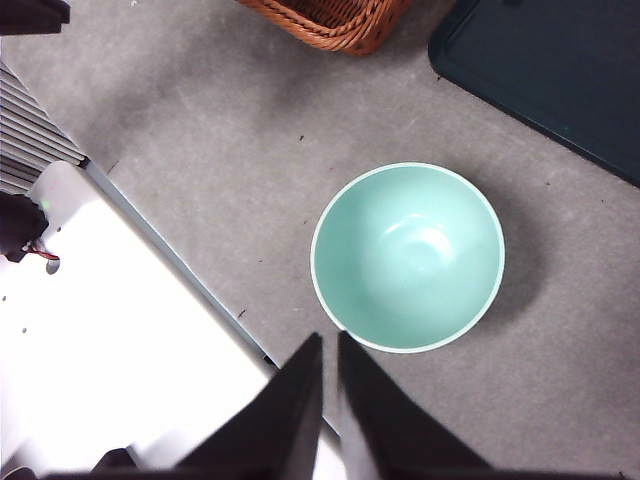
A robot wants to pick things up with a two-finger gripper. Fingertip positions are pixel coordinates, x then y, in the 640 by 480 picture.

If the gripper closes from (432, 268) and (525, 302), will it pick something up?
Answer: Yes

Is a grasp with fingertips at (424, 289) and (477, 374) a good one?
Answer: Yes

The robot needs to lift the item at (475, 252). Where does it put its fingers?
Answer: [[436, 241], [491, 191]]

